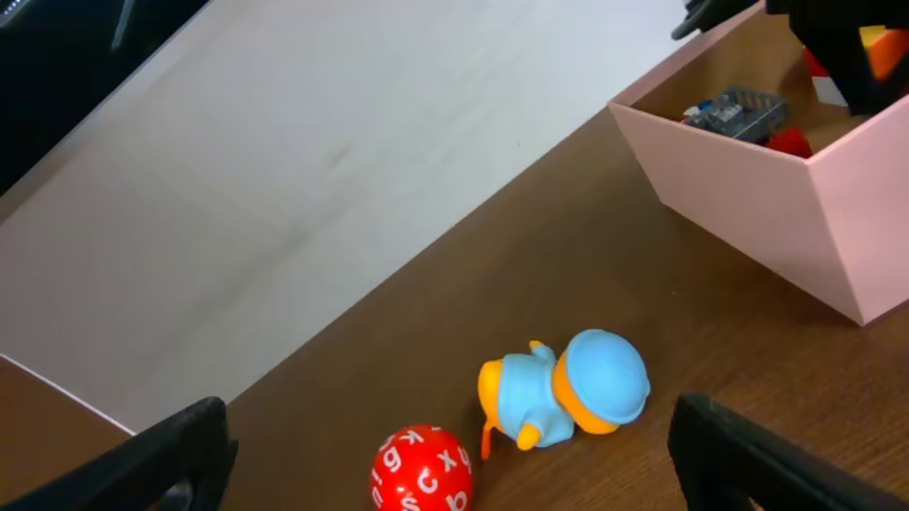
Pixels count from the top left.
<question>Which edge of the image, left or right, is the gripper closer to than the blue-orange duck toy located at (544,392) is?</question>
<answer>Left.</answer>
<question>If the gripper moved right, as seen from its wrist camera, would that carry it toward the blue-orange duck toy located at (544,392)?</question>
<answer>Yes.</answer>
